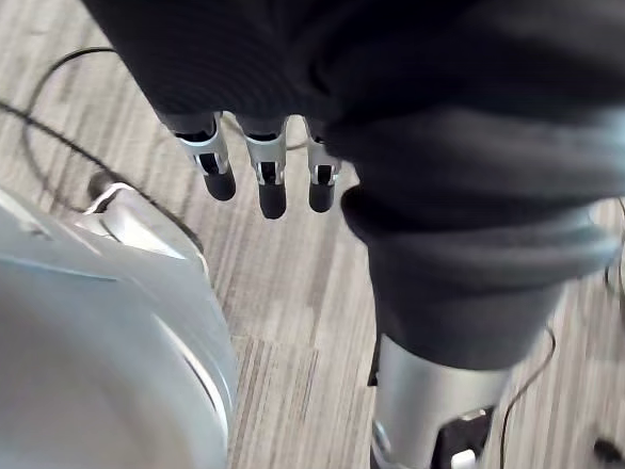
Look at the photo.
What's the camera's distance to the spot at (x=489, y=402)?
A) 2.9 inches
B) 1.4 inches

A

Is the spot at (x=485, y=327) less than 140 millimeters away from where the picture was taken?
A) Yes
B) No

A

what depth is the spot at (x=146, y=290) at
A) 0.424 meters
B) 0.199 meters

B

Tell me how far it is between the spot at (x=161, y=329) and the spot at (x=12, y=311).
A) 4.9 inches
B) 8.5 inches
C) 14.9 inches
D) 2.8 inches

D

